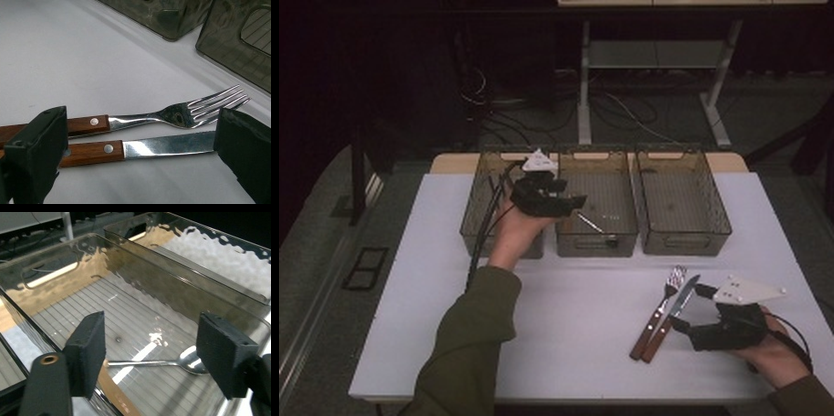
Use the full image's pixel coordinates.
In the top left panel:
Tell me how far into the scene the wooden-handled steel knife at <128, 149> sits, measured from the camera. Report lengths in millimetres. I'd say 134 mm.
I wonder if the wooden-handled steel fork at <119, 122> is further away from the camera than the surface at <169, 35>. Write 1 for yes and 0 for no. 0
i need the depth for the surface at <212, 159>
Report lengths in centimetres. The camera is 13.9 cm from the surface at <212, 159>.
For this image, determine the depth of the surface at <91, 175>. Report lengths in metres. 0.126 m, roughly.
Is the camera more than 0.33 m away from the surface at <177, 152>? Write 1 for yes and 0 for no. 0
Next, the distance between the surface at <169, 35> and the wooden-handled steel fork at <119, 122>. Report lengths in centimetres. roughly 12.0 cm
